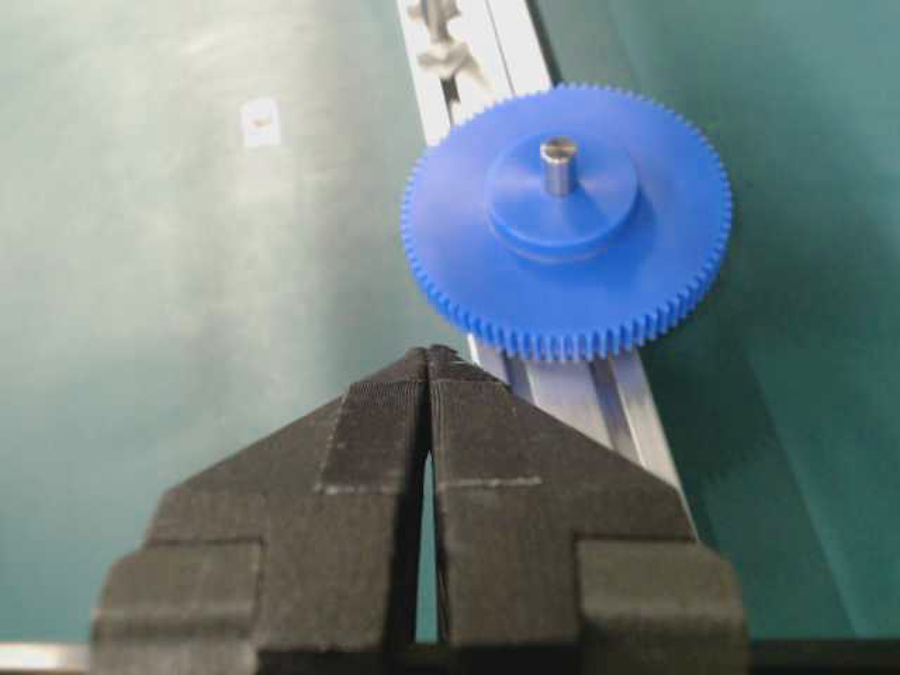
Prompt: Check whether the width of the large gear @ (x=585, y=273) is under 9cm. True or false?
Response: False

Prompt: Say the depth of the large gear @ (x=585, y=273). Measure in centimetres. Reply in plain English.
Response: The camera sees the large gear @ (x=585, y=273) at a depth of 31.4cm.

